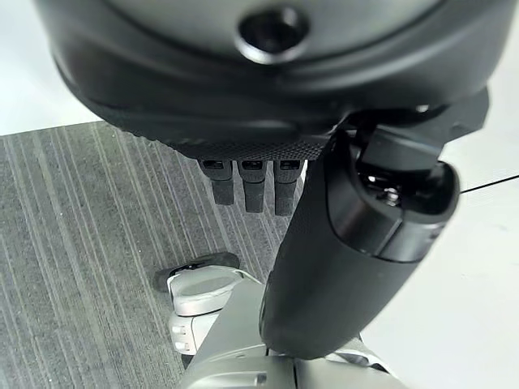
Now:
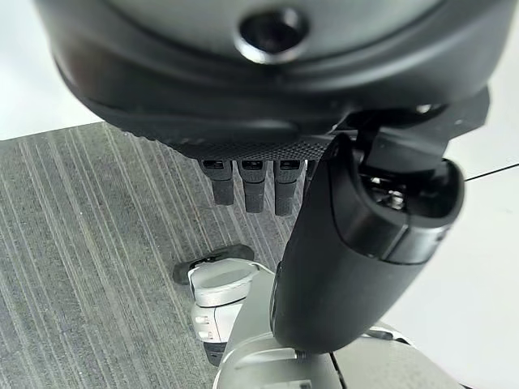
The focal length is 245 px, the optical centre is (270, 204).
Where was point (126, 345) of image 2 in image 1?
[100, 353]
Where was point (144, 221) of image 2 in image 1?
[126, 225]
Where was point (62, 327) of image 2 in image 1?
[34, 331]
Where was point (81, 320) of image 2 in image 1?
[54, 325]
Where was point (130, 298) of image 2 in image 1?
[107, 304]
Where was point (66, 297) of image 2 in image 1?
[40, 299]
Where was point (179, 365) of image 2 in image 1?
[154, 377]
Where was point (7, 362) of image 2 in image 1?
out of view
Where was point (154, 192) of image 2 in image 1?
[139, 195]
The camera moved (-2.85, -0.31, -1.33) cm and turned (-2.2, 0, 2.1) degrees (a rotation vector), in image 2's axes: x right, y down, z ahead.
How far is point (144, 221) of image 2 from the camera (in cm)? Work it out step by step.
Match in image 1: (126, 225)
Lens distortion: small
Corrected for the turn = (126, 225) rotated by (2.2, 0, -2.1) degrees = (127, 221)
Disparity in x = 127 - 144 = -17 px
Pixels from centre = 127 - 270 = -143 px
Depth = (focal length * move right - pixels from centre * move ahead) / disparity = (245 * (-2.85) - (-143) * (-1.33)) / (-17) = (-698.25 - 190.19) / (-17) = -888.44 / (-17) = 52.3 cm
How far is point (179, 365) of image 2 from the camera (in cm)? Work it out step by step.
Match in image 1: (154, 377)
Lens distortion: small
Corrected for the turn = (154, 377) rotated by (2.2, 0, -2.1) degrees = (163, 367)
Disparity in x = 163 - 179 = -16 px
Pixels from centre = 163 - 270 = -107 px
Depth = (focal length * move right - pixels from centre * move ahead) / disparity = (245 * (-2.85) - (-107) * (-1.33)) / (-16) = (-698.25 - 142.31) / (-16) = -840.56 / (-16) = 52.5 cm
